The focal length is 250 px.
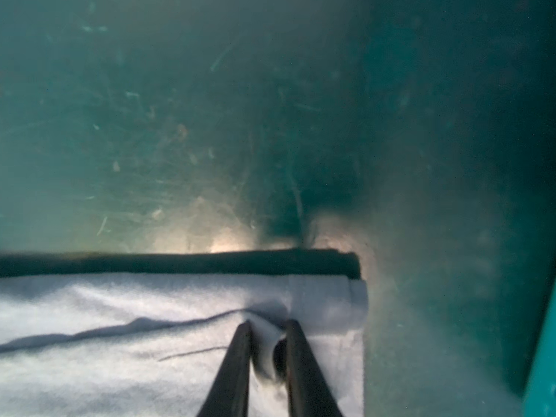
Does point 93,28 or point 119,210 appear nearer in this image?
point 93,28

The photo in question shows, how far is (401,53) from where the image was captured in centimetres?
6.8

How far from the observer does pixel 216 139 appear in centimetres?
7.7

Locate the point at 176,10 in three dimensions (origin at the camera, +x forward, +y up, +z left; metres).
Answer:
(0.064, 0.051, 0.028)

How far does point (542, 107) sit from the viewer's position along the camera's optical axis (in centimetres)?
7.3

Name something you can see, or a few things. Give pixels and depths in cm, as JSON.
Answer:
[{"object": "hem", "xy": [100, 354], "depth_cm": 10.2}]

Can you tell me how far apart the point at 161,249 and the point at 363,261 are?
0.076m

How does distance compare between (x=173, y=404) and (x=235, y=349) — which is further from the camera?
(x=173, y=404)

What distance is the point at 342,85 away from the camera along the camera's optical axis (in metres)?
0.071

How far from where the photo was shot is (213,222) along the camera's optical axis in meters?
0.089

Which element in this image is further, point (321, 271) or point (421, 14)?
point (321, 271)

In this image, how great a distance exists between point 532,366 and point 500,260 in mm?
55

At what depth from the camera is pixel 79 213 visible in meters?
0.089

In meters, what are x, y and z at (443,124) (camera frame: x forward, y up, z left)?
(0.075, 0.023, -0.048)

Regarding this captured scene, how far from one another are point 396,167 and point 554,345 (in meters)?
0.089

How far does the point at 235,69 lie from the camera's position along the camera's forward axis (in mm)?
70

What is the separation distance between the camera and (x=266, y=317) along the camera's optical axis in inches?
3.70

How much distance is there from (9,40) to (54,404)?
14.3 centimetres
